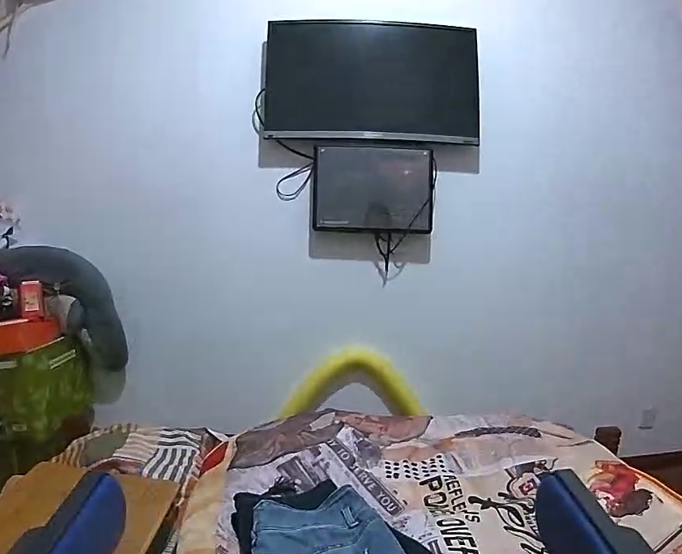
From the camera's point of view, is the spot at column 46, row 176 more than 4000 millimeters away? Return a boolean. False
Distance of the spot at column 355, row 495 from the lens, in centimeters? 64 centimeters.
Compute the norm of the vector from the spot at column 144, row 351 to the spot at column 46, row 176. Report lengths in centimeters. 79 centimeters.
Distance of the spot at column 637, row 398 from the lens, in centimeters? 180 centimeters.
